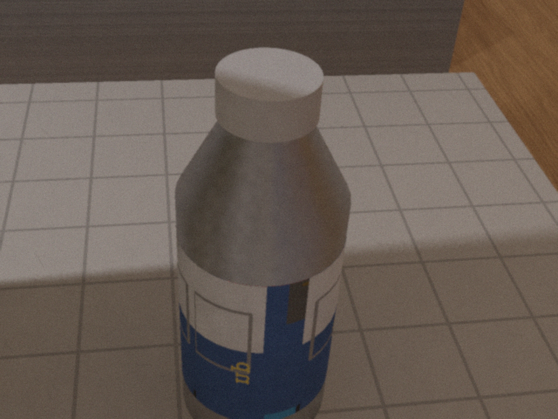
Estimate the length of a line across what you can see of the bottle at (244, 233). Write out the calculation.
True size ≈ 5.2 cm
Edges: (176, 233), (346, 233)
Size in pixels = 346 − 176 = 170 px
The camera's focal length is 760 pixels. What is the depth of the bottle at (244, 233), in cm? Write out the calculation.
Depth = focal length × true size / size in pixels = 760 × 5.2 / 170 = 23.2 cm
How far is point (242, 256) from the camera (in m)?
0.216
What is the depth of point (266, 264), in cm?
21.7
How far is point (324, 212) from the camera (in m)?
0.219
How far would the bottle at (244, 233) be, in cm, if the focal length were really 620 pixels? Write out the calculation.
Depth = focal length × true size / size in pixels = 620 × 5.2 / 170 = 19.0 cm
